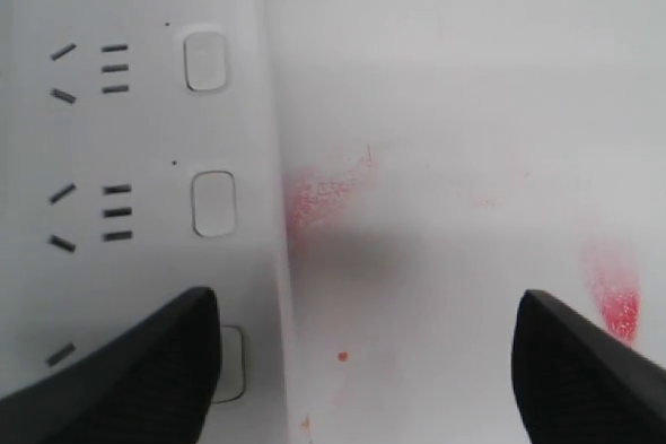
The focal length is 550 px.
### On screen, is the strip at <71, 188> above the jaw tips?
Yes

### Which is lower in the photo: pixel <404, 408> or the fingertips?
Pixel <404, 408>

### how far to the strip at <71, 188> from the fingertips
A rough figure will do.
Roughly 0.09 m

